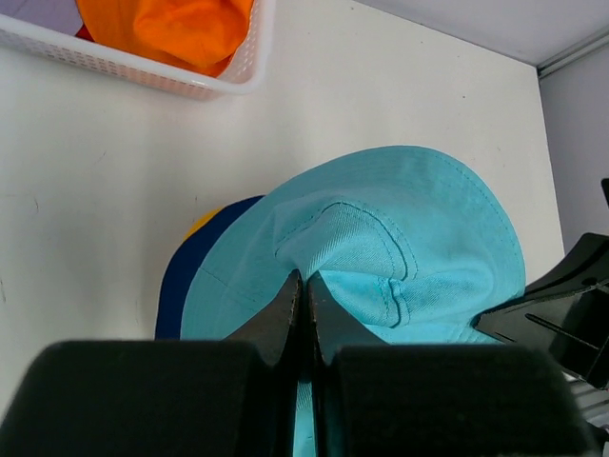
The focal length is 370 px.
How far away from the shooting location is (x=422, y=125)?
681 mm

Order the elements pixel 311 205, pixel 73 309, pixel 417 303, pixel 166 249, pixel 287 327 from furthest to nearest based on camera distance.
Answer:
1. pixel 166 249
2. pixel 73 309
3. pixel 417 303
4. pixel 311 205
5. pixel 287 327

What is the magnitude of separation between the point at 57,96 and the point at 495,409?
1.712 ft

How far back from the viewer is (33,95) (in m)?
0.413

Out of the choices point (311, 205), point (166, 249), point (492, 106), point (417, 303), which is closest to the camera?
point (311, 205)

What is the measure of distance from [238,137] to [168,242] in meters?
0.174

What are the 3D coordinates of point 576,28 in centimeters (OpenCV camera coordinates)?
(58.2, -42.6, 77.9)

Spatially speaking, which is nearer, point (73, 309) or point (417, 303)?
point (417, 303)

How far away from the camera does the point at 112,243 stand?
1.398ft

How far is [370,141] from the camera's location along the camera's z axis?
0.620 metres

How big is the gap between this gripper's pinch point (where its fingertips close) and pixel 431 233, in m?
0.066

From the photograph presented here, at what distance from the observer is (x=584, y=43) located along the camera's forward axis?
824 millimetres

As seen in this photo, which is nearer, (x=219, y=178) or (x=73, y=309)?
(x=73, y=309)

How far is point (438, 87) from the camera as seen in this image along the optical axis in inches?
28.35

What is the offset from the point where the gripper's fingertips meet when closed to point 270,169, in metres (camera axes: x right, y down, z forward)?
(-0.046, -0.101, 0.381)

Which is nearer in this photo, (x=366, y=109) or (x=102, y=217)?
(x=102, y=217)

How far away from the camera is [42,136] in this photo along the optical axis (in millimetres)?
410

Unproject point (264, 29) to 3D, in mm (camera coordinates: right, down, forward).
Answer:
(-48, -239, 444)

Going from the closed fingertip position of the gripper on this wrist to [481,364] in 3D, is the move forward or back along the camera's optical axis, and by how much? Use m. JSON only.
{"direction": "back", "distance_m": 0.117}

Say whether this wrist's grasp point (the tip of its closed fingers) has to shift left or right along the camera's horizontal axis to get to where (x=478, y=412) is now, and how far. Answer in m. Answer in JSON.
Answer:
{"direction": "right", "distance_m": 0.016}

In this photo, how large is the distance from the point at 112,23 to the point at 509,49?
826mm

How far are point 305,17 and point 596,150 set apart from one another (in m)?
0.706

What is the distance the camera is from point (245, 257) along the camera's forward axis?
15.6 cm

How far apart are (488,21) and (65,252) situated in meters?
0.850

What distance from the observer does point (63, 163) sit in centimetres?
41.5

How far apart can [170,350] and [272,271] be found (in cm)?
11.3

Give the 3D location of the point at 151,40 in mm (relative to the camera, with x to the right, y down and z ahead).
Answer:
(-164, -202, 398)
